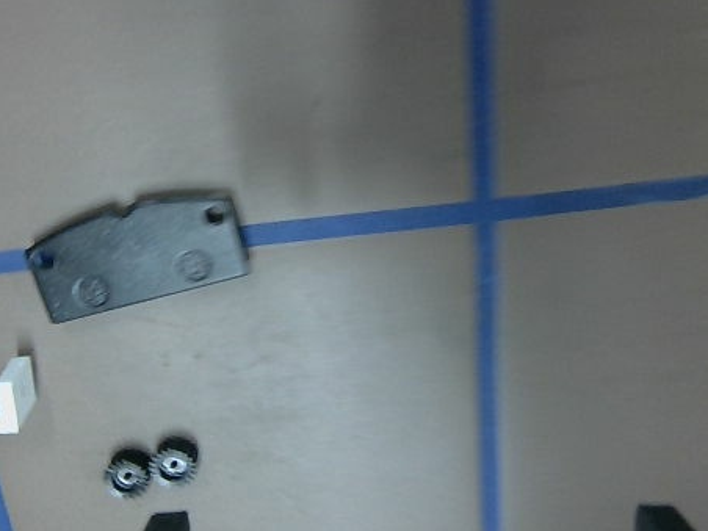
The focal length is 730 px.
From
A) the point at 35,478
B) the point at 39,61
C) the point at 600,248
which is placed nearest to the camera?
the point at 39,61

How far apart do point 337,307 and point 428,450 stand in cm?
8.6

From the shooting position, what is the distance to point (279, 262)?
322 millimetres

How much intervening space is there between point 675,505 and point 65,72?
352mm

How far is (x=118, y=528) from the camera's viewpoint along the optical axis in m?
0.36

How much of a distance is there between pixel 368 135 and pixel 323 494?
0.18 meters

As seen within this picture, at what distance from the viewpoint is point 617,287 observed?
1.085ft

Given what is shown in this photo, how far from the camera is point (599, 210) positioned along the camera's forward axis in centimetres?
32.0

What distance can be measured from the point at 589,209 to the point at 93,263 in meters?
0.22

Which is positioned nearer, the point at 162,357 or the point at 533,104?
the point at 533,104

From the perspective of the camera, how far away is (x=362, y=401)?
34.4 centimetres

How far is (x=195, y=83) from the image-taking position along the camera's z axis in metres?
0.30

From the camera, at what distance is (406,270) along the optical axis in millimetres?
325

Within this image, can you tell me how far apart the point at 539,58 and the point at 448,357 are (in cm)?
13.8

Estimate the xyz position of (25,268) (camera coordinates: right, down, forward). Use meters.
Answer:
(-0.144, 0.001, 0.319)

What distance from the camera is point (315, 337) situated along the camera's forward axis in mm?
334

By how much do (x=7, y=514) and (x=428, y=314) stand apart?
0.23 m

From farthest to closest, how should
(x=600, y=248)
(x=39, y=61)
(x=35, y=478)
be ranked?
1. (x=35, y=478)
2. (x=600, y=248)
3. (x=39, y=61)

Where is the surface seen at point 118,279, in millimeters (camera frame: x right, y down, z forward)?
(-101, 6, 312)

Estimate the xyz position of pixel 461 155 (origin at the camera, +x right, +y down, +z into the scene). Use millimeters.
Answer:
(46, -47, 310)

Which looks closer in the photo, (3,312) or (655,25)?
(655,25)

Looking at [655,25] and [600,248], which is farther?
[600,248]

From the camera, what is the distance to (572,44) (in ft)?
0.97
